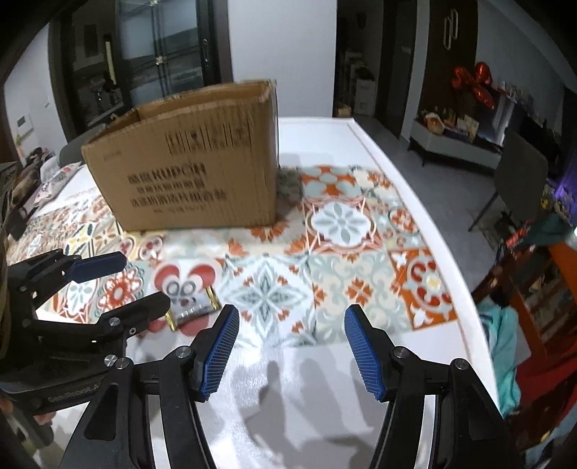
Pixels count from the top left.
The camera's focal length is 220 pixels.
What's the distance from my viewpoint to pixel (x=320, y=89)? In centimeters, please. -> About 106.7 centimeters
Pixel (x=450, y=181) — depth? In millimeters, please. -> About 1701 millimeters
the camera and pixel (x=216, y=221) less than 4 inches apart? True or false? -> False
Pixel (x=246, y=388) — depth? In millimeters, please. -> About 152 millimeters
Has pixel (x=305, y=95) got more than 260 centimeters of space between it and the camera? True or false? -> False
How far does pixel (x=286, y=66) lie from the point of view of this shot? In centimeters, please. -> About 95.0 centimeters
